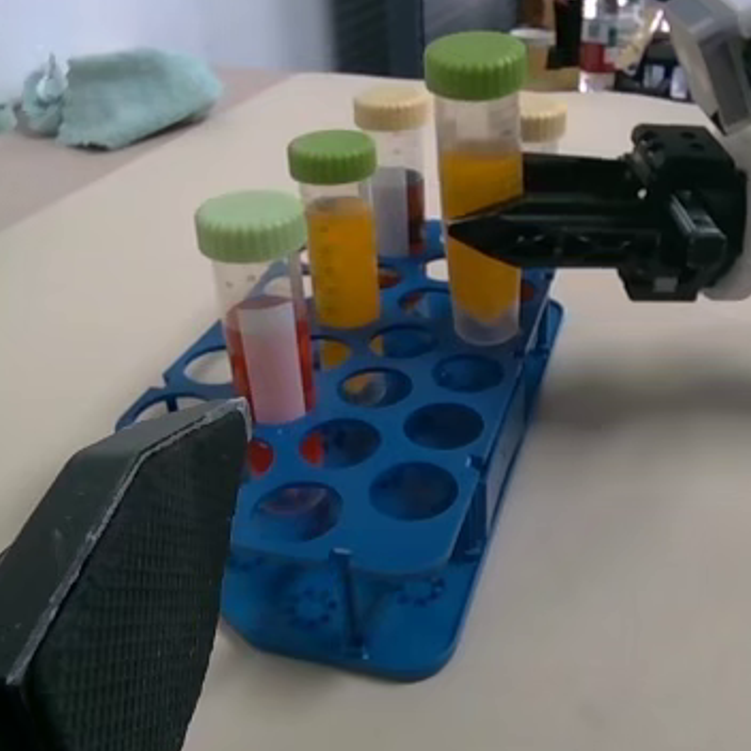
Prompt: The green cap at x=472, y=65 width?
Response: About 0.033 m

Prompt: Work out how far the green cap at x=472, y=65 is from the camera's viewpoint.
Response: About 0.269 m

